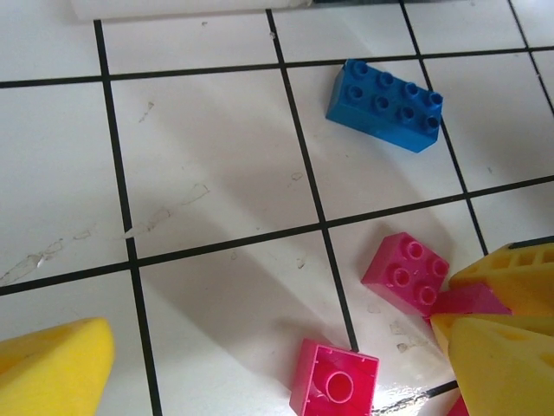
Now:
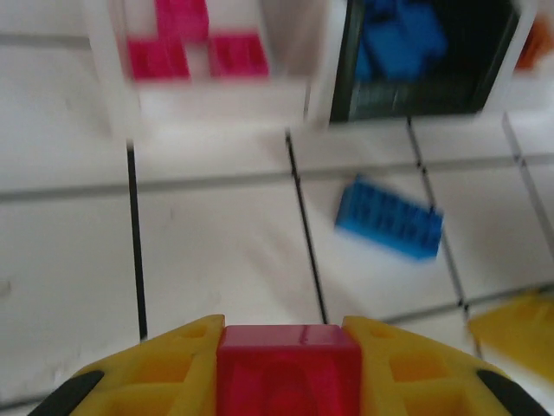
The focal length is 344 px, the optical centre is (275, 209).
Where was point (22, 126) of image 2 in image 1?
out of view
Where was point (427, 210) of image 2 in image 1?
[425, 89]
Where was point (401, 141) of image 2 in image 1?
[394, 26]
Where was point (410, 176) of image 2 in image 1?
[405, 61]
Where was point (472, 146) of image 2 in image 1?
[472, 30]
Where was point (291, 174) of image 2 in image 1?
[275, 62]
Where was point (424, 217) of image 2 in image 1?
[422, 96]
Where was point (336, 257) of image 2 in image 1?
[329, 147]
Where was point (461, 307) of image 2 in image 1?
[465, 198]
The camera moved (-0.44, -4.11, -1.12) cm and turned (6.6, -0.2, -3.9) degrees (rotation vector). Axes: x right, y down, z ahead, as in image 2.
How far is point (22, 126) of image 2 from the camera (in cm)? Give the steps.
In image 1: out of view, so can't triangulate
Depth by eye ≈ 19.0 cm
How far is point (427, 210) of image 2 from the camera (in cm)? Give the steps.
In image 1: (425, 89)
Lens distortion: small
Corrected for the turn = (425, 89) rotated by (-6.6, 0.2, 3.9) degrees = (428, 142)
Disparity in y = 142 - 210 = -68 px
Pixels from centre = 142 - 209 = -67 px
Depth = (focal length · move down - pixels from centre · move ahead) / disparity = (344 · (-4.11) - (-67) · (-1.12)) / (-68) = (-1413.84 - 75.04) / (-68) = -1488.88 / (-68) = 21.9 cm
